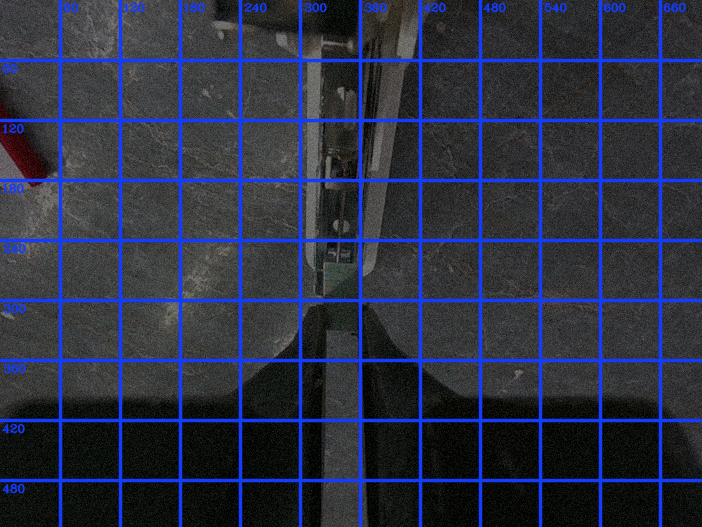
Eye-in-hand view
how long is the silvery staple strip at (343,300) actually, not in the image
23 millimetres
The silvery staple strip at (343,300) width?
12 millimetres
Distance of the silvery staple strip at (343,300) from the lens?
141 millimetres
